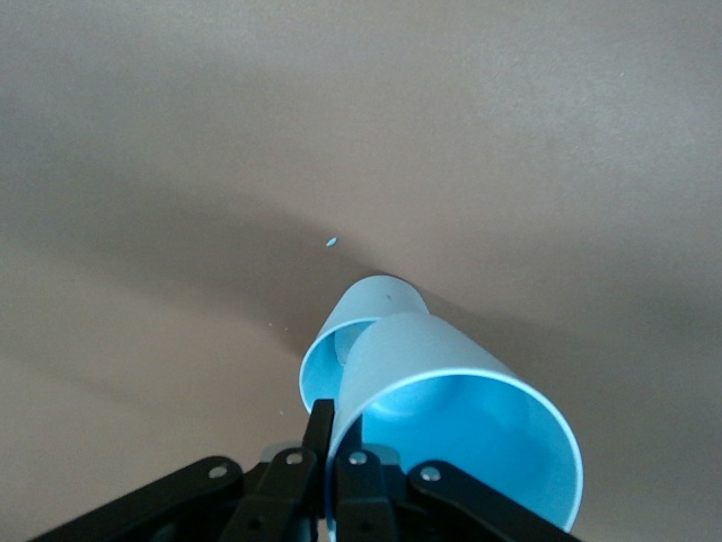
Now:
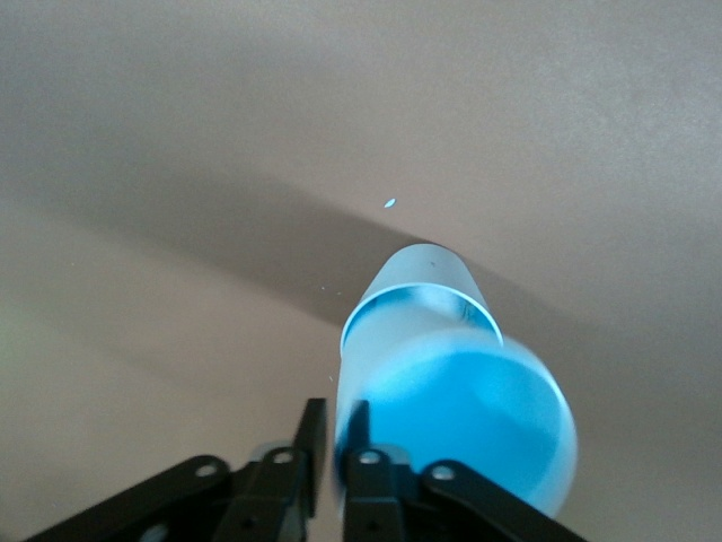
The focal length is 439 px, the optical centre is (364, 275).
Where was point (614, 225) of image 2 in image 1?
[553, 249]
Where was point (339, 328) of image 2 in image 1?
[299, 358]
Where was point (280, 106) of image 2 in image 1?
[234, 144]
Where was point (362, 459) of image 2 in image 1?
on the gripper
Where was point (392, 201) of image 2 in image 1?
[345, 232]
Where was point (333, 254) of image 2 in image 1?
[291, 284]
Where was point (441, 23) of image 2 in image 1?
[384, 67]
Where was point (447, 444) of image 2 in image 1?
hidden
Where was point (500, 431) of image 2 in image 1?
hidden
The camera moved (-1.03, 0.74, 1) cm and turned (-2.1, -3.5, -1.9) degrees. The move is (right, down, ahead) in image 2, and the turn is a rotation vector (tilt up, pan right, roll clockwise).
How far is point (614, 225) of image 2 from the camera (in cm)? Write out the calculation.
In image 1: (553, 249)
Lens distortion: small
Without the rotation = (553, 249) rotated by (2.1, 3.5, 1.9) degrees = (587, 239)
Disparity in x = 587 − 614 = -27 px
Pixels from centre = 587 − 364 = 223 px
Depth = (focal length × move right − pixels from centre × move ahead) ÷ disparity = (439 × (-1.03) − 223 × 1) ÷ (-27) = (-452.17 − 223) ÷ (-27) = -675.17 ÷ (-27) = 25.0 cm
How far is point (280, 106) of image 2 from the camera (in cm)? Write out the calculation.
In image 1: (234, 144)
Lens distortion: small
Without the rotation = (234, 144) rotated by (2.1, 3.5, 1.9) degrees = (266, 125)
Disparity in y = 125 − 106 = 19 px
Pixels from centre = 125 − 275 = -150 px
Depth = (focal length × move down − pixels from centre × move ahead) ÷ disparity = (439 × 0.74 − (-150) × 1) ÷ 19 = (324.86 − (-150)) ÷ 19 = 474.86 ÷ 19 = 25.0 cm
